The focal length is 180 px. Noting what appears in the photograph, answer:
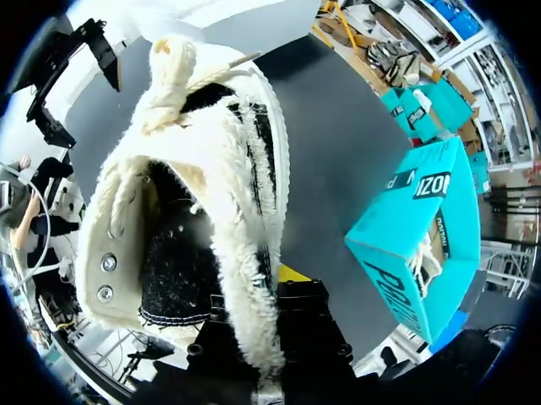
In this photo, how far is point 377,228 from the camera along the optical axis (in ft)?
0.788

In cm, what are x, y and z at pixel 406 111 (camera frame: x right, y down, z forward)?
(91.0, -60.0, 83.4)

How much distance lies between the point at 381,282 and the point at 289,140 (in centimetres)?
30.9

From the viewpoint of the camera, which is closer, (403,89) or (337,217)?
(337,217)

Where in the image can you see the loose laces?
[169,76]

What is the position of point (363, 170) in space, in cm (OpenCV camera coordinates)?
(17.9, -5.8, 31.0)

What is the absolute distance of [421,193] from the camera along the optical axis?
20.0 centimetres

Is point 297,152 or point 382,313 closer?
point 297,152

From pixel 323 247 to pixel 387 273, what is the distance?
12.4cm

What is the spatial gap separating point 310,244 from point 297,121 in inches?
8.50

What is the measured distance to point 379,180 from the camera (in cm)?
31.5

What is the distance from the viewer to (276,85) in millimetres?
289

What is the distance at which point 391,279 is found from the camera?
0.211 metres

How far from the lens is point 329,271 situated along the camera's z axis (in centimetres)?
30.0

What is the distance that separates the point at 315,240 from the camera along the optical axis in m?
0.296

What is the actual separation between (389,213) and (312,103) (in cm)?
24.2

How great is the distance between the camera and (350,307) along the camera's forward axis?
12.11 inches

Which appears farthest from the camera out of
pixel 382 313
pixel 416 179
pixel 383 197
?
pixel 382 313
